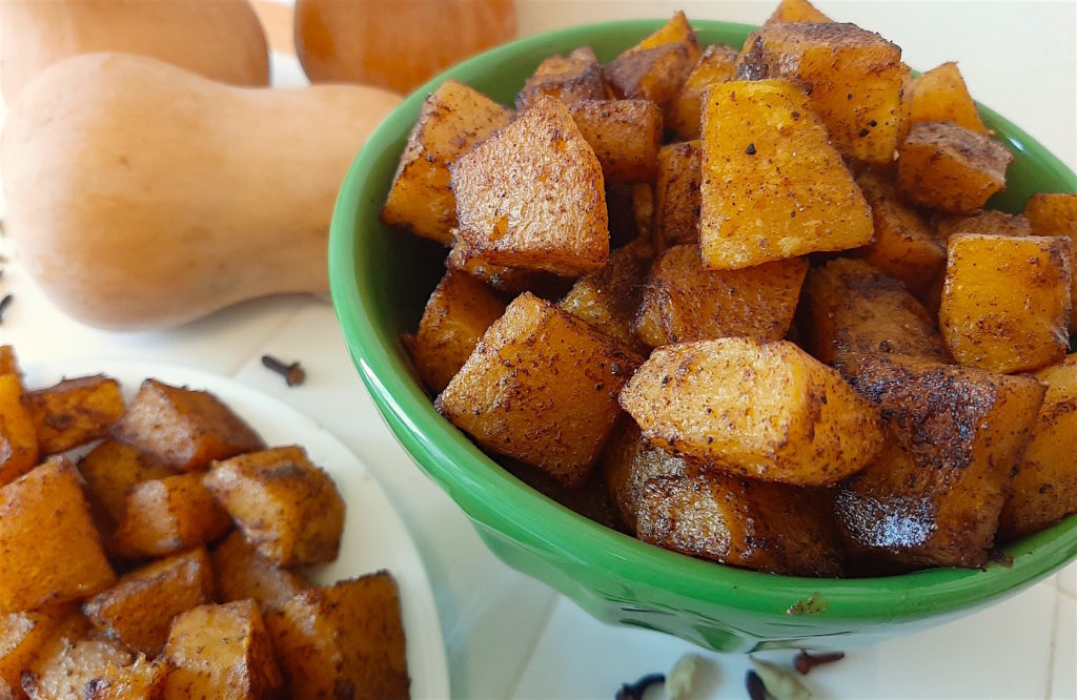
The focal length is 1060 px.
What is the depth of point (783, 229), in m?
0.183
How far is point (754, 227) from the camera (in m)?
0.181
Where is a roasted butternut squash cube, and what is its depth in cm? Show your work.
Location: (754, 411)
Endpoints: (629, 382), (881, 439)
Size in pixels = √((881 − 629)² + (439 − 382)²) = 258 px
Physical size ≈ 4.1 cm
Depth = focal length × physical size / size in pixels = 1060 × 4.1 / 258 = 16.8 cm
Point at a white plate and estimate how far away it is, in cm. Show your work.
Location: (351, 479)
Endpoints: (80, 359), (448, 673)
Size in pixels = √((448 − 80)² + (673 − 359)²) = 484 px
Physical size ≈ 11.9 cm
Depth = focal length × physical size / size in pixels = 1060 × 11.9 / 484 = 26.1 cm
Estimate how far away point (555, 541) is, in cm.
16.9
